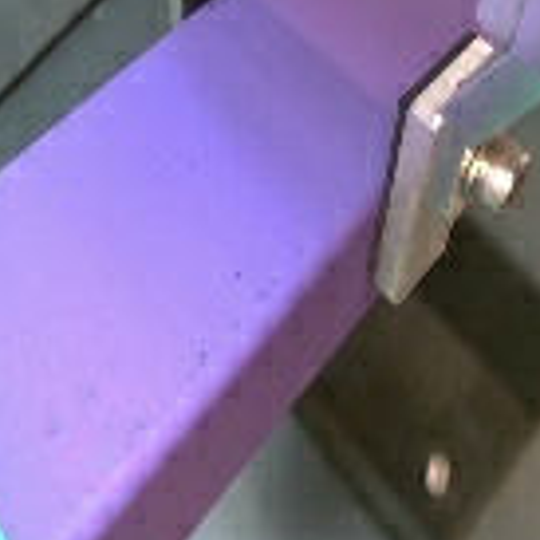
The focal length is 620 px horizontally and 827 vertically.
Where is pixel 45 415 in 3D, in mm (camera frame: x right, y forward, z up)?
(-40, 109, -20)

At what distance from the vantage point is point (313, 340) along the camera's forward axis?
0.14m

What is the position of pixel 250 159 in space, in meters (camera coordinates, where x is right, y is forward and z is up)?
(-0.004, 0.138, 0.018)

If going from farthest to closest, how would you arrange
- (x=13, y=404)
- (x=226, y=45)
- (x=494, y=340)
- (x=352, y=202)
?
(x=494, y=340) → (x=226, y=45) → (x=352, y=202) → (x=13, y=404)

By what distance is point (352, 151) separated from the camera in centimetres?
13.9

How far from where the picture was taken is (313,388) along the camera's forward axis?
0.993 feet

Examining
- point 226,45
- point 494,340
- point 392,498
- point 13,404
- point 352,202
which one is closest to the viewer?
point 13,404

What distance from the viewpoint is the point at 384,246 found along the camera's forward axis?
5.51 inches

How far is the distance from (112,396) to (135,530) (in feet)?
0.06

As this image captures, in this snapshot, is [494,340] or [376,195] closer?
[376,195]

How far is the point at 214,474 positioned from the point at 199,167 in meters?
0.05

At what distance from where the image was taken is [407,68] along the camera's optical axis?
0.499ft

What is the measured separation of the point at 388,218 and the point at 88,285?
0.06m

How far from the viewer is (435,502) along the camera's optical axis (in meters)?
0.28

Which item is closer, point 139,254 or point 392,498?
point 139,254

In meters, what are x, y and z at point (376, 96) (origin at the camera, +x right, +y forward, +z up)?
(0.025, 0.147, 0.031)

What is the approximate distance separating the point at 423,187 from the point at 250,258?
0.118ft

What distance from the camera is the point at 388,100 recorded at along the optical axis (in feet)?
0.48

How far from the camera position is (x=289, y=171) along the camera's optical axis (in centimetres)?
13.6

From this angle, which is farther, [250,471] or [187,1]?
[250,471]

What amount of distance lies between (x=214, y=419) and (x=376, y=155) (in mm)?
57

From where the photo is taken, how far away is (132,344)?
11.7 cm

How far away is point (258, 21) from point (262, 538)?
0.20m
